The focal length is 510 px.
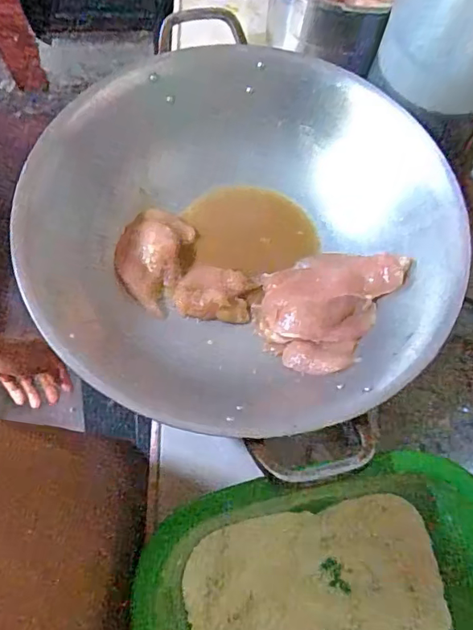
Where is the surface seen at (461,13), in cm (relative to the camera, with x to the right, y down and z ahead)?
(20.4, -27.4, 45.9)

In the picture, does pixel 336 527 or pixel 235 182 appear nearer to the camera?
pixel 336 527

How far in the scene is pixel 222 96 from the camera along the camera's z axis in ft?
1.969

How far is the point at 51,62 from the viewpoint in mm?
1618

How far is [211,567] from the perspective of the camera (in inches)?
18.60

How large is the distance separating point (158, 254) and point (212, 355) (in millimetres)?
137

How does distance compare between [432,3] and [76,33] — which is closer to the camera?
[432,3]

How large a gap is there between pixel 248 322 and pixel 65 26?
4.426ft

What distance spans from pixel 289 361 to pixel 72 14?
54.37 inches

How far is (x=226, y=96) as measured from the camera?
1.970 ft

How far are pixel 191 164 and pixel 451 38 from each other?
0.986 ft

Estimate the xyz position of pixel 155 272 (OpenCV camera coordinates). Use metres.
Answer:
(-0.092, -0.049, 0.576)

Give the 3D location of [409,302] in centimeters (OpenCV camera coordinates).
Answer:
(17.7, -1.3, 51.8)

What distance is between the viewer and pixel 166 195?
60.6cm

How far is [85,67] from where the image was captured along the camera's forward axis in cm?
158.7

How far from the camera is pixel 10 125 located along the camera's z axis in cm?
183.9

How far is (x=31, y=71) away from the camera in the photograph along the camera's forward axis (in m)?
1.661

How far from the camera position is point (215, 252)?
61.4cm

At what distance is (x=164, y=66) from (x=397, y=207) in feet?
1.004

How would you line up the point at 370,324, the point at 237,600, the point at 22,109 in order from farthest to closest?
the point at 22,109
the point at 370,324
the point at 237,600

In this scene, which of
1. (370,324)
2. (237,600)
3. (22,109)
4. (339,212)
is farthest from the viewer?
(22,109)

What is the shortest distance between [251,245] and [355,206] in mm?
131

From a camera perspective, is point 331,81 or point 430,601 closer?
point 430,601
